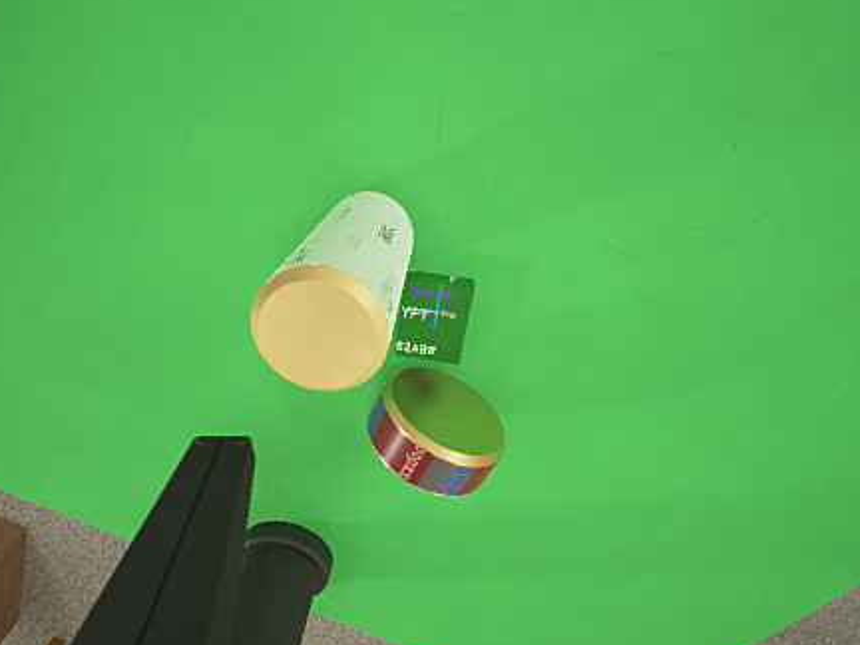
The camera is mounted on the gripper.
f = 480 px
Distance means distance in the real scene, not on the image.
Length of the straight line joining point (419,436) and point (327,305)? about 0.121m
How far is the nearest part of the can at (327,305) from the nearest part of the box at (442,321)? about 0.004m
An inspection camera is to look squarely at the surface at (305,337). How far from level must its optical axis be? about 90°
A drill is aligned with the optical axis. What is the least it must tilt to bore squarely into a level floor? about 26°
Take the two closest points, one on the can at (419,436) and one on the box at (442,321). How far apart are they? about 0.008m
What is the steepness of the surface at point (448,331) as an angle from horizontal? about 0°
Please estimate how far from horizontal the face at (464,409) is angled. about 90°
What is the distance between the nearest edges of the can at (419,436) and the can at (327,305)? about 0.055m
